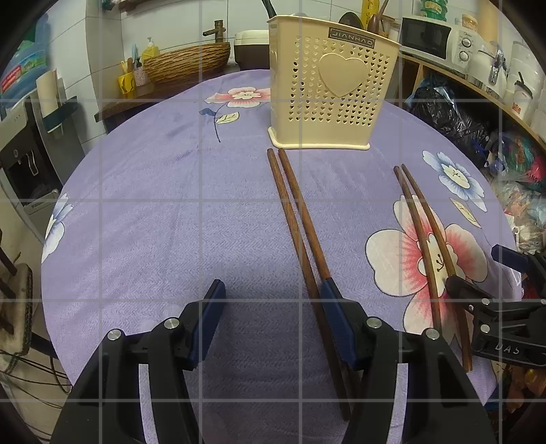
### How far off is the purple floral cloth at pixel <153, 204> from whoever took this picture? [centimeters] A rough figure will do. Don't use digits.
Seventeen centimetres

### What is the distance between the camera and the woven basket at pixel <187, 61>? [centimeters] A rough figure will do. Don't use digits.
Fifty-two centimetres

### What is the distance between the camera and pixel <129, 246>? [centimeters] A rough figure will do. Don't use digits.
Fourteen centimetres

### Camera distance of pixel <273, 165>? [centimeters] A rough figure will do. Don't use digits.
Twenty centimetres

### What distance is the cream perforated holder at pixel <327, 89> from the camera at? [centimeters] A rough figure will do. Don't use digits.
Eighteen centimetres

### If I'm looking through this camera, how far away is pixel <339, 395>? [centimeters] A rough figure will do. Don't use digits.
Eight centimetres

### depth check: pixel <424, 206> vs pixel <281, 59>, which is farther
Pixel <424, 206>

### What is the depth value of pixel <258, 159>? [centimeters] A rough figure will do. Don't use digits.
Twenty-one centimetres

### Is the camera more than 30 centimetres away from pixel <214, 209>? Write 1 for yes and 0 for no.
0

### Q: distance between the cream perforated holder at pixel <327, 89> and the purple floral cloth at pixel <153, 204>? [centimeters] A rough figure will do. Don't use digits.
Twenty centimetres

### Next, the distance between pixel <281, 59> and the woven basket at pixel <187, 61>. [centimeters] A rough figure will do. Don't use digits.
Sixty-six centimetres

